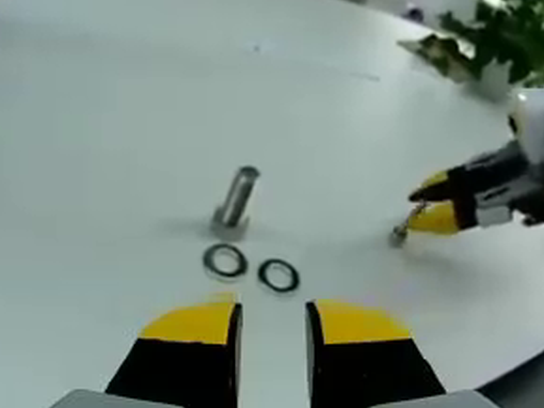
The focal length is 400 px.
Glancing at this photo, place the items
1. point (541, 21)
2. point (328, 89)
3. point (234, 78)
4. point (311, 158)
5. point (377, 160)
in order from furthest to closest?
point (541, 21) > point (328, 89) > point (234, 78) > point (377, 160) > point (311, 158)

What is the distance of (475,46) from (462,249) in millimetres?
691

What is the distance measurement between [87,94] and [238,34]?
354mm

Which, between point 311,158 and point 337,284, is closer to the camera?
point 337,284

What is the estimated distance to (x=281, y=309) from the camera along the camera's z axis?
0.307 m

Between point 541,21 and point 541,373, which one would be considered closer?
point 541,373

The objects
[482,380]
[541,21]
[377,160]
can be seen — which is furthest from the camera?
[541,21]

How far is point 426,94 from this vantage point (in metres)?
0.774

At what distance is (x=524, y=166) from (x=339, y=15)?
86.2cm

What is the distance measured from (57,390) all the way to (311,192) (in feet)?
1.011

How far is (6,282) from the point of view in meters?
0.233

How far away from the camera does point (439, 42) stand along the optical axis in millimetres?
905

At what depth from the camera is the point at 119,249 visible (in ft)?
0.958

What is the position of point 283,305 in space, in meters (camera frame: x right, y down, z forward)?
(0.009, 0.081, 0.309)

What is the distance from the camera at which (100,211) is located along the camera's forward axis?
310 millimetres

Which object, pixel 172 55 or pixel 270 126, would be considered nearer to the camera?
pixel 270 126

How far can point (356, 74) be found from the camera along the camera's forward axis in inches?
28.29

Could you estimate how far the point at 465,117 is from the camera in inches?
30.13

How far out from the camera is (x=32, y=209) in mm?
282

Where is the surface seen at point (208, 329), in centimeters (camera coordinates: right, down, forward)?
(-1.6, 3.2, 9.7)

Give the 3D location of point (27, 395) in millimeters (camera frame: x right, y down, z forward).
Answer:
(-145, 126, 190)

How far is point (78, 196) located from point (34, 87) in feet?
0.572

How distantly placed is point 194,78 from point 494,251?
0.456 m
